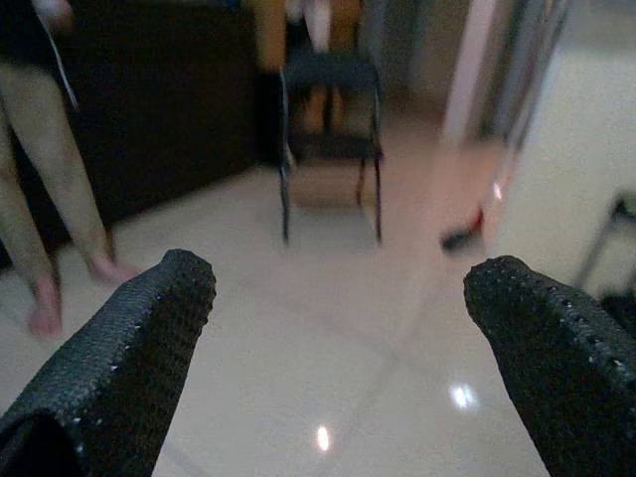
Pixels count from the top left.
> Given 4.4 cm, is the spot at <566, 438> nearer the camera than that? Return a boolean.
False
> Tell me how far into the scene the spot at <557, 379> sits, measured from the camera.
About 7.0 cm from the camera.
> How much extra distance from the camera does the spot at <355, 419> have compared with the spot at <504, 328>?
84.2 cm behind.
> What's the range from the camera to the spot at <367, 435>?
Approximately 90.1 cm.
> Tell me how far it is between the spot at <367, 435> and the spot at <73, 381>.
Roughly 95.6 cm in a straight line.
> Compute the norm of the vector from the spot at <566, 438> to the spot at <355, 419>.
Straight line: 94.6 cm.
